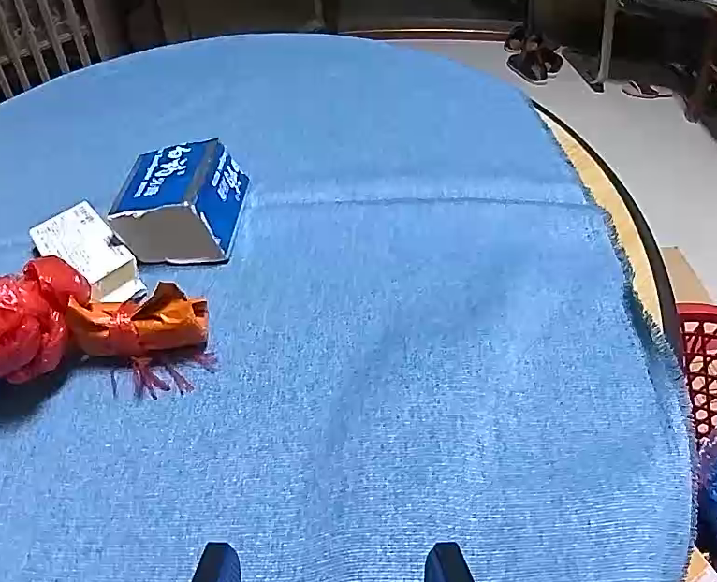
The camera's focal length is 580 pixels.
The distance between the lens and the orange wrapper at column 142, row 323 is 261 mm.
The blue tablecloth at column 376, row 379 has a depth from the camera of 258 mm.
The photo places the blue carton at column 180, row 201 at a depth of 310 mm.
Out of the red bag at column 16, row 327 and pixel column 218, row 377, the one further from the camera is pixel column 218, row 377.
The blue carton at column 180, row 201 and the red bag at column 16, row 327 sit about 119 mm from each other.
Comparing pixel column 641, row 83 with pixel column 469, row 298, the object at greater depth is pixel column 641, row 83.
